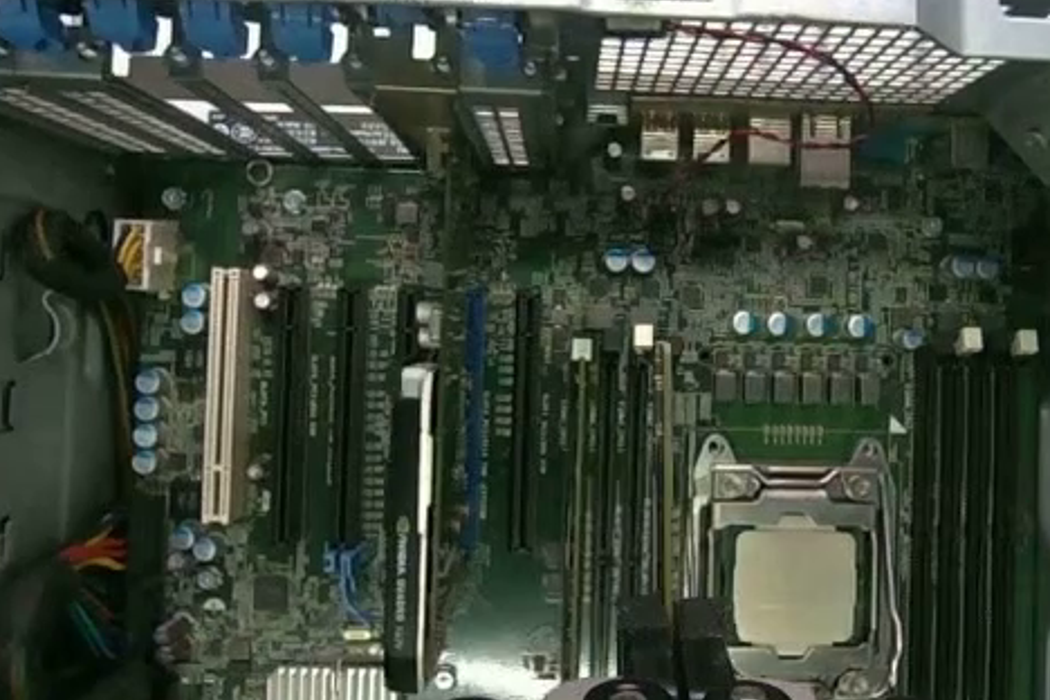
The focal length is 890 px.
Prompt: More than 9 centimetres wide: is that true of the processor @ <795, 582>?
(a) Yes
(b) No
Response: (b) No

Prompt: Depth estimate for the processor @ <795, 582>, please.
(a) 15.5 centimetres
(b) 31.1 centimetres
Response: (b) 31.1 centimetres

